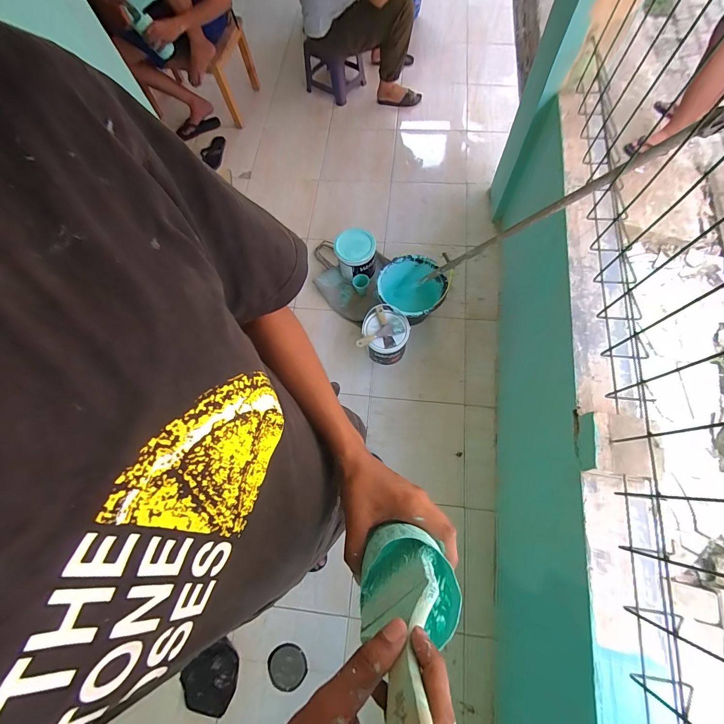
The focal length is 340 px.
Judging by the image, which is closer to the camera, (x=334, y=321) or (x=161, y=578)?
(x=161, y=578)

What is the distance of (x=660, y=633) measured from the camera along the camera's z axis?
2.138 feet

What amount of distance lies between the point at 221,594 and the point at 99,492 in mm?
141

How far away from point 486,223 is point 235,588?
5.957ft

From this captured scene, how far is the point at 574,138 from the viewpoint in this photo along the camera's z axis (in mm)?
1045

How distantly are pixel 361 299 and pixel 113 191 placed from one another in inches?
57.61

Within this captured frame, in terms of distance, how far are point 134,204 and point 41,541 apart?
0.174 meters

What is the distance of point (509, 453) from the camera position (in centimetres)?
137.1

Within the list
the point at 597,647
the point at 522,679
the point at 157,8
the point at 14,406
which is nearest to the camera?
the point at 14,406

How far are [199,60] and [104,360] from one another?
7.958 feet

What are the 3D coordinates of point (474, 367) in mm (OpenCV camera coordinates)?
(482, 22, 1466)

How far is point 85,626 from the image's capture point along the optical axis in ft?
0.584

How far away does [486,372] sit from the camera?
1.447 meters

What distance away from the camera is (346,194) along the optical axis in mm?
1926

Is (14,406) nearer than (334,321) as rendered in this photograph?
Yes

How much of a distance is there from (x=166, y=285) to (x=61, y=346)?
60 millimetres

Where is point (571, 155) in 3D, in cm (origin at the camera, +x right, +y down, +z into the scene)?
(62.1, -61.3, 101.7)

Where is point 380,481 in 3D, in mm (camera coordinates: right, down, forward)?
(20, 129, 370)

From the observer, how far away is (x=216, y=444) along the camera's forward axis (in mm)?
226

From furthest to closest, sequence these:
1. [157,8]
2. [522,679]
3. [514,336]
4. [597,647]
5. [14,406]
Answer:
[157,8] → [514,336] → [522,679] → [597,647] → [14,406]

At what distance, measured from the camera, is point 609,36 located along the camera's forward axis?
1015 mm

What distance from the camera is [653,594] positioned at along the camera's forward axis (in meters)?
0.683

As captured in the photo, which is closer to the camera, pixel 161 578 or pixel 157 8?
pixel 161 578
